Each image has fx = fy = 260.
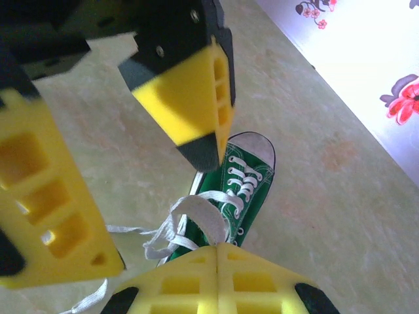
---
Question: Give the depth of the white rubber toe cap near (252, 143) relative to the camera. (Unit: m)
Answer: About 0.339m

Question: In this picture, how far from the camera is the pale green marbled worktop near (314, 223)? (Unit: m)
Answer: About 0.363m

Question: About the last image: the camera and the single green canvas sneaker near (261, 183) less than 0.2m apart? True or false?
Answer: False

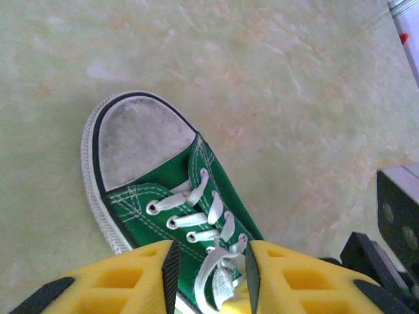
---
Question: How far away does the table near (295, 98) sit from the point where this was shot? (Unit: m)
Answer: About 0.311m

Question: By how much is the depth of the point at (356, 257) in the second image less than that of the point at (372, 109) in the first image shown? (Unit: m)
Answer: 0.399m

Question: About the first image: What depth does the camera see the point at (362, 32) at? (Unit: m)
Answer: About 0.530m

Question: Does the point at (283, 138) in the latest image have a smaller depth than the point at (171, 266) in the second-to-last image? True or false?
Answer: False

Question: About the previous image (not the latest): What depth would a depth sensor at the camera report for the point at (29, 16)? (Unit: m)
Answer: About 0.076m

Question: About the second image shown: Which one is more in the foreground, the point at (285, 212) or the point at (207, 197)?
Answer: The point at (207, 197)

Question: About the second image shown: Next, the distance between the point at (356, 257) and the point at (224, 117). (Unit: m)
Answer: About 0.154m

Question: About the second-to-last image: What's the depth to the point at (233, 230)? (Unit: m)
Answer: About 0.234m

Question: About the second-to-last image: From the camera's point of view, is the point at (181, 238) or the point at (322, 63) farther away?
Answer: The point at (322, 63)

